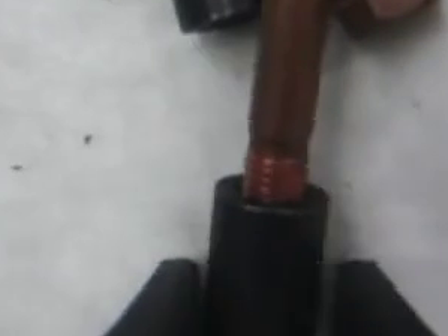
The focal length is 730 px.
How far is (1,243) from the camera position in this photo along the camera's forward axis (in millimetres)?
130

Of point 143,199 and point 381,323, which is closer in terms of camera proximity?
point 381,323

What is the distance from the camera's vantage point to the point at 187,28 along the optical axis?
11.2cm

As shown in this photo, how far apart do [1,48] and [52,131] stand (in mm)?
16

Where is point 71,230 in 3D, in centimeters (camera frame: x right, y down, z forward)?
(-2.6, 1.0, 12.9)

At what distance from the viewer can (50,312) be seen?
5.16 inches

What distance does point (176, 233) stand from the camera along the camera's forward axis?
0.417 ft

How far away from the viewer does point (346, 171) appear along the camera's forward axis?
123mm

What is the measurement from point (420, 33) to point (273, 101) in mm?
32

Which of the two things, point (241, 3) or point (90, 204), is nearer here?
point (241, 3)

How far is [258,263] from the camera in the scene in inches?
4.14

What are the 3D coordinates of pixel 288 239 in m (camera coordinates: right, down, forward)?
(0.009, 0.010, 0.104)

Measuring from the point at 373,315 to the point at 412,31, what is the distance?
4.8cm

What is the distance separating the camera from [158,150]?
0.125 m

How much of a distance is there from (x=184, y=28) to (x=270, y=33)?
1.6 centimetres

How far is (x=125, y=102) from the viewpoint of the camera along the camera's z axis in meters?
0.124
